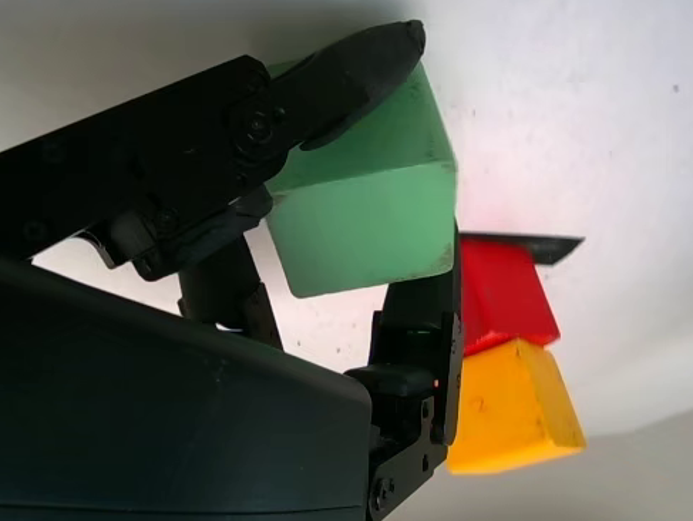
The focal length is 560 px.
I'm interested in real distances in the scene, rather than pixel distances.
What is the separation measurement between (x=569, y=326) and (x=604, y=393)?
0.273 meters

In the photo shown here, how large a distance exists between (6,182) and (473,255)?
0.219 metres

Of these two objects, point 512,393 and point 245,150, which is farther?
point 512,393

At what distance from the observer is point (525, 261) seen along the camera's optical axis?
0.277m

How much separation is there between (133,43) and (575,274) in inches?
10.56

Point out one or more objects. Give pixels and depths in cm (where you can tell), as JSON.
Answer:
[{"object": "green block", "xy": [362, 215]}, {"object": "red block", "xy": [501, 296], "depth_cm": 25.4}, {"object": "yellow block", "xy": [510, 410], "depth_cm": 23.9}]

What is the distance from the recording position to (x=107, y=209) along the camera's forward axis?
0.076 metres

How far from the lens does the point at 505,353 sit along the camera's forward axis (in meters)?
0.246

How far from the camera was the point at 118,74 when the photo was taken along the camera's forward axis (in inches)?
6.09

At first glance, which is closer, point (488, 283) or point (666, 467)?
point (488, 283)

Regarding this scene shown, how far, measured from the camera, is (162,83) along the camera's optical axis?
0.522 feet

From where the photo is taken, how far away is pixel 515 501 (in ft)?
2.736

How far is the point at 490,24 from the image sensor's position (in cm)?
15.9

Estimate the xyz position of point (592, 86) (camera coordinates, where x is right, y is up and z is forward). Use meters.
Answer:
(0.083, 0.059, 0.188)

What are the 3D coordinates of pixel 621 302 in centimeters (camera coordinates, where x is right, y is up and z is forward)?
(18.2, -2.8, 37.7)

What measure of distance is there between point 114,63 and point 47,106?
27 mm

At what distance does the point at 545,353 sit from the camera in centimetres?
26.2
